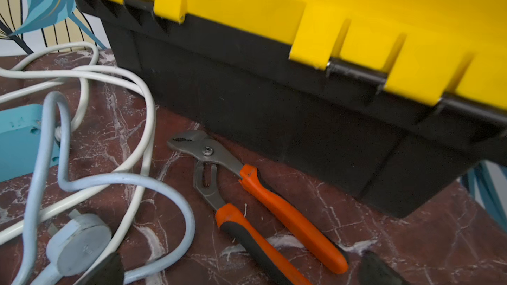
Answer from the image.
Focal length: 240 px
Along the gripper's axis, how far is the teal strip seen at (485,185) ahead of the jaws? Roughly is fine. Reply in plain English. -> The gripper's remaining advance to be level with the teal strip seen at (485,185) is 14 cm.
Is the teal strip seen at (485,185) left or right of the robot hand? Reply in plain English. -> With respect to the fingers, the teal strip seen at (485,185) is located on the right.
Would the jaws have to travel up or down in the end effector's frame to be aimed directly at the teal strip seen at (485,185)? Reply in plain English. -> For pointing at the teal strip seen at (485,185), the required vertical shift in the tool frame is down.
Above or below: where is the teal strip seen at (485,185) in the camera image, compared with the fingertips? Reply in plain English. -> In the camera image, the teal strip seen at (485,185) is above the fingertips.
